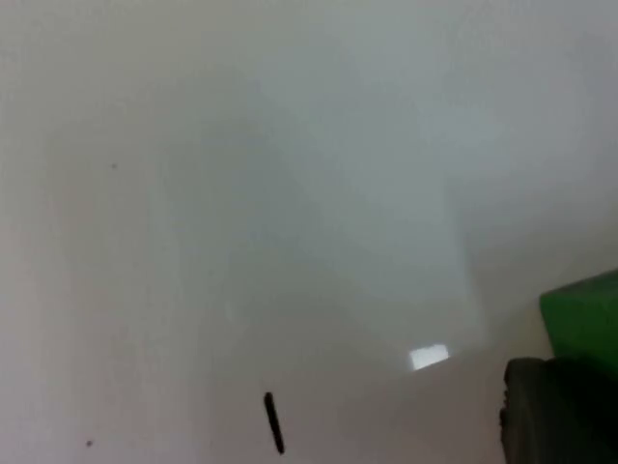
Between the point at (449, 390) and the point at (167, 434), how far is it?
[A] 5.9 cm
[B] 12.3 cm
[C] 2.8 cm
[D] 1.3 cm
[A] 5.9 cm
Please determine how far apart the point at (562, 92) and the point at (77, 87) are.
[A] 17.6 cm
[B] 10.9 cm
[B] 10.9 cm
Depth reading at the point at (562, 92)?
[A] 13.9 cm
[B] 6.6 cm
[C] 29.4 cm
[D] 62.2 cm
[A] 13.9 cm
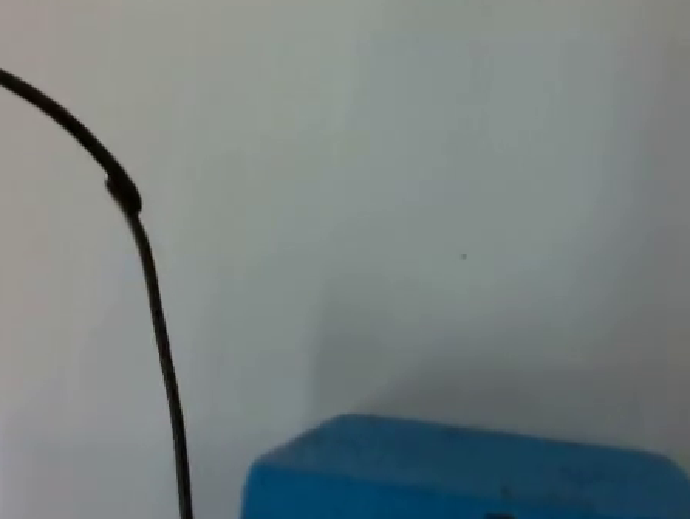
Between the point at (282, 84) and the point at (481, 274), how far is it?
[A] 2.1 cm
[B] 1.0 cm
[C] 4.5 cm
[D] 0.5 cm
[C] 4.5 cm
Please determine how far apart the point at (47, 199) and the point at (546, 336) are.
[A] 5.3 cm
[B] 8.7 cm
[B] 8.7 cm
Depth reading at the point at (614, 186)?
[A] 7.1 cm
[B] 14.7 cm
[B] 14.7 cm
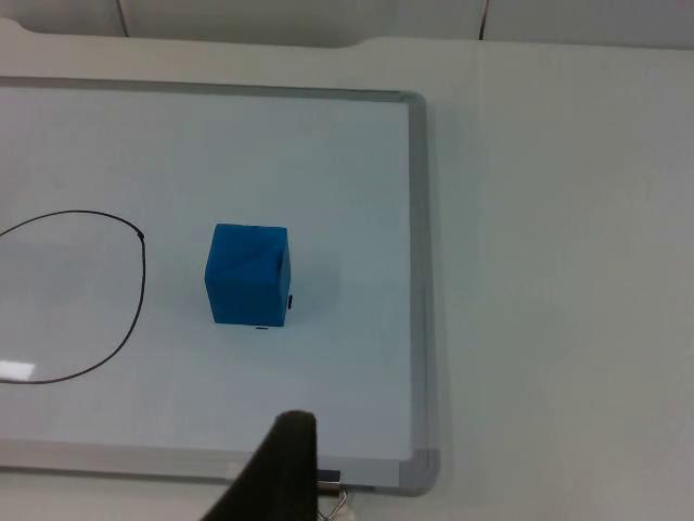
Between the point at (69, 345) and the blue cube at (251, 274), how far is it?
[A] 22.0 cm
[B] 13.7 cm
[B] 13.7 cm
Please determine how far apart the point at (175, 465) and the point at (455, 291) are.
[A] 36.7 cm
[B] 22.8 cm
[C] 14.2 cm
[B] 22.8 cm
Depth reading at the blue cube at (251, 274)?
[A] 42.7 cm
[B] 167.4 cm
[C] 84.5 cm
[A] 42.7 cm
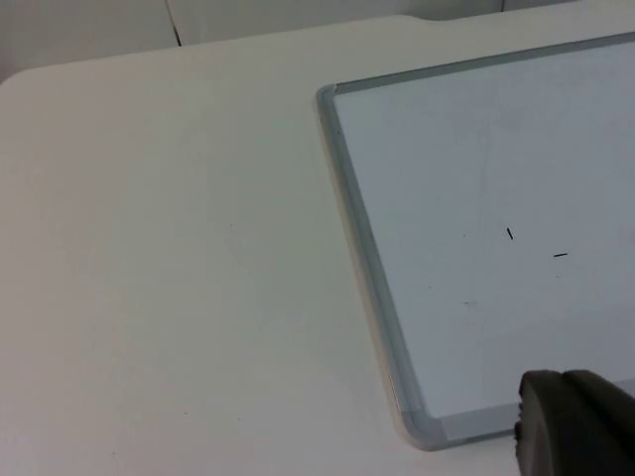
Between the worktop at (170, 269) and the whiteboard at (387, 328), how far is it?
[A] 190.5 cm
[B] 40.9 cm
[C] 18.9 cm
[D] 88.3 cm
[C] 18.9 cm
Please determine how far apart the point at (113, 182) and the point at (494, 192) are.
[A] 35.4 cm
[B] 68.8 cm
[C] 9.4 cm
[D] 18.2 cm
[A] 35.4 cm
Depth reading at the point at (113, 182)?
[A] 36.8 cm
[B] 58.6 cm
[B] 58.6 cm
